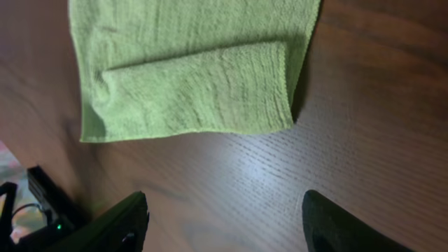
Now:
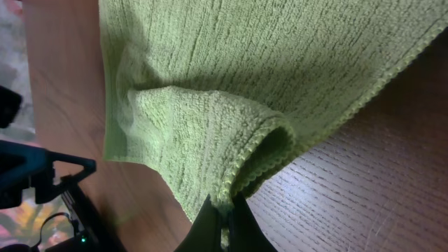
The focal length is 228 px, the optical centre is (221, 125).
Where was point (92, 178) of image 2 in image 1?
[65, 168]
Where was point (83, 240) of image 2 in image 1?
[59, 227]
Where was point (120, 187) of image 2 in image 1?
[96, 174]
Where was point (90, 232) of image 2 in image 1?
[65, 219]
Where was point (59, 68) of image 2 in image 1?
[23, 58]
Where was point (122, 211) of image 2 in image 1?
[98, 196]
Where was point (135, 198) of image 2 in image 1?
[111, 183]
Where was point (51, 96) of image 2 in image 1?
[13, 86]
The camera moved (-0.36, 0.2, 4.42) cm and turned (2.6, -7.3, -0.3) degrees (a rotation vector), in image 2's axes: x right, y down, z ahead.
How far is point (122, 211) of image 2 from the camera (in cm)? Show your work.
Same point in image 1: (98, 196)
Lens distortion: small
Without the rotation = (98, 196) rotated by (-2.6, 7.3, 0.3) degrees = (131, 203)
Shift in x = 131 - 122 = 9 px, too small to triangulate
Estimated depth ~ 35.9 cm
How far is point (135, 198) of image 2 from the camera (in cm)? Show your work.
Same point in image 1: (111, 183)
Lens distortion: small
Without the rotation = (111, 183) rotated by (-2.6, 7.3, 0.3) degrees = (144, 190)
Shift in x = 144 - 135 = 9 px, too small to triangulate
Estimated depth ~ 32.1 cm
